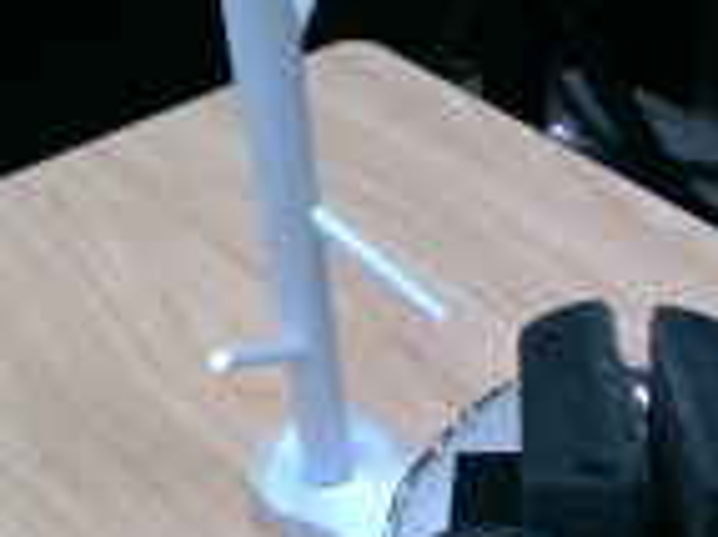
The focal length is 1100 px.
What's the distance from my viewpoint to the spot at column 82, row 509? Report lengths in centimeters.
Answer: Roughly 45.2 cm.
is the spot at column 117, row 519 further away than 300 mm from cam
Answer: yes
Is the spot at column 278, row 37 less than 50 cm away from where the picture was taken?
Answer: yes
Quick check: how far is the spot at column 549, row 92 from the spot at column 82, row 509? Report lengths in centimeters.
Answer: My estimate is 141.9 cm.
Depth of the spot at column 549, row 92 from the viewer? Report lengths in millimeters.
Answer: Approximately 1755 mm.
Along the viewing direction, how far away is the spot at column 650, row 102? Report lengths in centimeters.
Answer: The depth is 186.8 cm.
